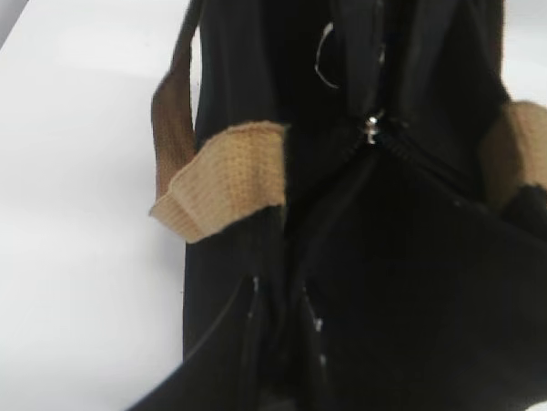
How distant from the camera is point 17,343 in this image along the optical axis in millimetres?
234

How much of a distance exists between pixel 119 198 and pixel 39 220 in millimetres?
46

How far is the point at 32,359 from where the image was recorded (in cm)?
23.1

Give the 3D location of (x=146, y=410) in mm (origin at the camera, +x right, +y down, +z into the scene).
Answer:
(-18, 29, 65)

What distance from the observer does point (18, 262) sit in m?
0.250

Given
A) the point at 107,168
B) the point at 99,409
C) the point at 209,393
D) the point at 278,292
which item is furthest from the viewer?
the point at 107,168

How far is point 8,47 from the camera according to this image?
11.98 inches

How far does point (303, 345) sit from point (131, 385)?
0.571ft

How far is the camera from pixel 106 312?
241 millimetres

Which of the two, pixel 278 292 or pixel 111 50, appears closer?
pixel 278 292

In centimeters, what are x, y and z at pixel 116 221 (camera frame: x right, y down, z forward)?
(-9.1, 0.9, 26.0)

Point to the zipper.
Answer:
[371,128]

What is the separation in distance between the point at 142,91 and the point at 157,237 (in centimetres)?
10.1

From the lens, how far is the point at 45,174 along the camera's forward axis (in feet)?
0.884

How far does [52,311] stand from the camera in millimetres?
241

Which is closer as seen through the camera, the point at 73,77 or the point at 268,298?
the point at 268,298

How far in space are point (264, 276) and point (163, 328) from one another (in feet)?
0.515

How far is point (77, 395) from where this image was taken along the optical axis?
0.740 feet
